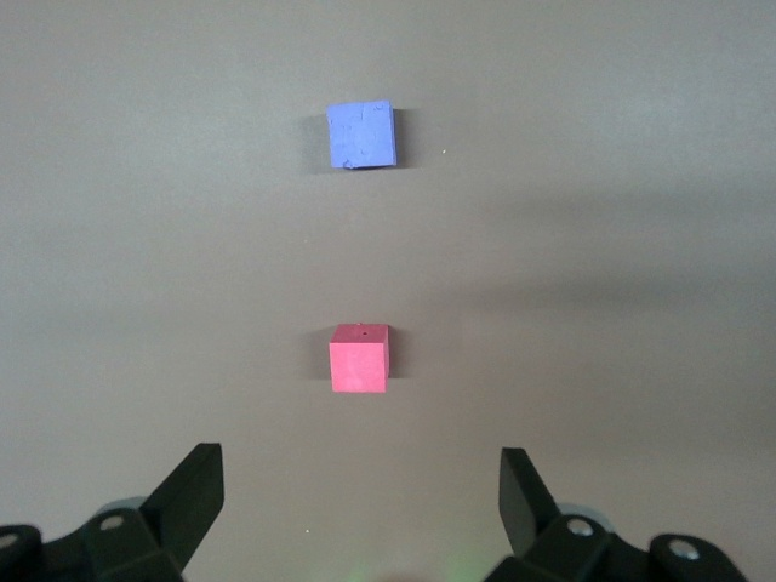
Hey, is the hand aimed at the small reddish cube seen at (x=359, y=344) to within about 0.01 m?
no
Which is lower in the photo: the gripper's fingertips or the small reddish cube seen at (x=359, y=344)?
the gripper's fingertips
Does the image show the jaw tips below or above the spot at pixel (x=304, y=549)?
above
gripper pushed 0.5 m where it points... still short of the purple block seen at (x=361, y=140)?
no
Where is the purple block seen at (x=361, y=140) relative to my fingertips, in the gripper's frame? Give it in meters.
0.019 m to the left / 0.186 m up / 0.305 m forward
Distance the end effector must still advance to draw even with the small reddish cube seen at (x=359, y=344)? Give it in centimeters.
34.4 cm
